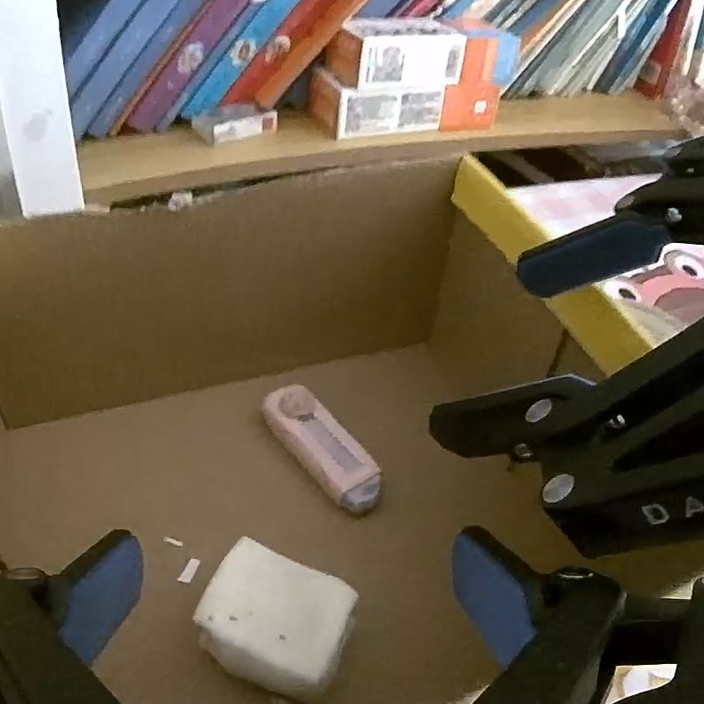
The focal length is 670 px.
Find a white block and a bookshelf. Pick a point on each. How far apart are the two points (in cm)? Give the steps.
White block: at (275, 619), depth ≈ 22.2 cm
Bookshelf: at (131, 165), depth ≈ 42.2 cm
Difference in the image plane ≈ 25.1 cm
Depth difference = 42.2 − 22.2 = 20.0 cm
Total distance = √(difference in the image plane² + depth difference²) = √(25.1² + 20.0²) = 32.1 cm
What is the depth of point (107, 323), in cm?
28.5
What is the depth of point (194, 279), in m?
0.28
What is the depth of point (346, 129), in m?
0.45
